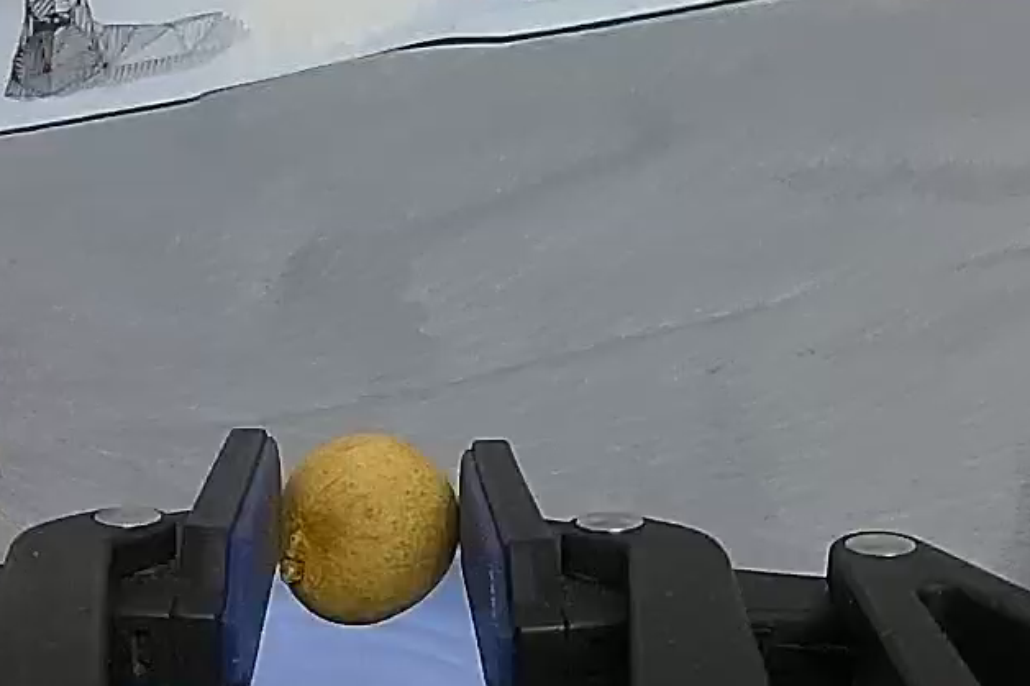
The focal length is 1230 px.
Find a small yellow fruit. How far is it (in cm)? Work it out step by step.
Position in the image: (369, 511)
Edge pixels: (369, 435), (369, 622)
Size in pixels = 622 - 435 = 187 px
True size ≈ 2.1 cm
Depth = focal length · true size / size in pixels = 1230 · 2.1 / 187 = 13.8 cm
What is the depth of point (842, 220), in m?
0.403
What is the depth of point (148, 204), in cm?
49.7
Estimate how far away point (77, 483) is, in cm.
37.5
